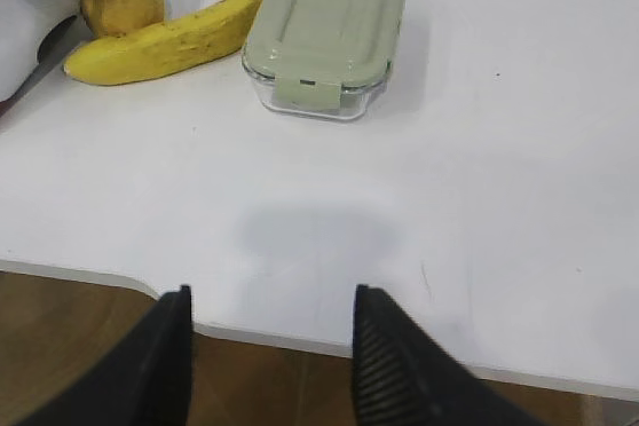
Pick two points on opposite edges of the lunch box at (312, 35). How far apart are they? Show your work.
Actual size ≈ 10.0 cm
Endpoints: (252, 25), (395, 50)
Size in the image = √((395 − 252)² + (50 − 25)²) = 145 px
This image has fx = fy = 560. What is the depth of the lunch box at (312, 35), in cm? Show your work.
Depth = focal length × actual size ÷ size in the image = 560 × 10.0 ÷ 145 = 38.6 cm
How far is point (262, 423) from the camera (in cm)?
106.1
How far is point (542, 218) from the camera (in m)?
0.365
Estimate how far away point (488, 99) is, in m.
0.430
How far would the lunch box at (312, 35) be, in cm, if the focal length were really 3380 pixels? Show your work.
Depth = focal length × actual size ÷ size in the image = 3380 × 10.0 ÷ 145 = 233.1 cm
